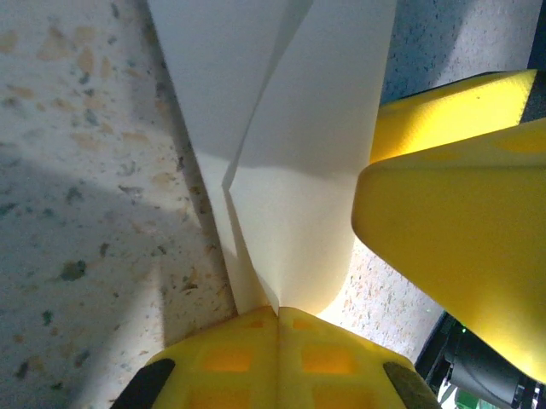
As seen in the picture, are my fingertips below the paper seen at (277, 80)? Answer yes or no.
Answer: yes
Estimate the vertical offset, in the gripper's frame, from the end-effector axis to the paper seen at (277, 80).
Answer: 0.064 meters up
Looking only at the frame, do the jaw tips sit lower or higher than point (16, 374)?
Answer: higher
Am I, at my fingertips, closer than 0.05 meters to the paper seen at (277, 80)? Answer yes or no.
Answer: no
